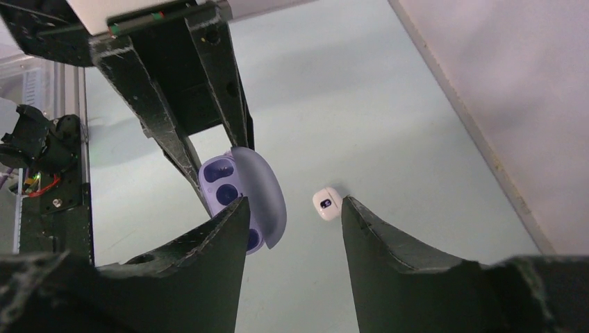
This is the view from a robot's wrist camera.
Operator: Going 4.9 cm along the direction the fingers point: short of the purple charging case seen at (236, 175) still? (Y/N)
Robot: N
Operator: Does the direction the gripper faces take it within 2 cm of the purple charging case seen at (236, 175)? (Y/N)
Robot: N
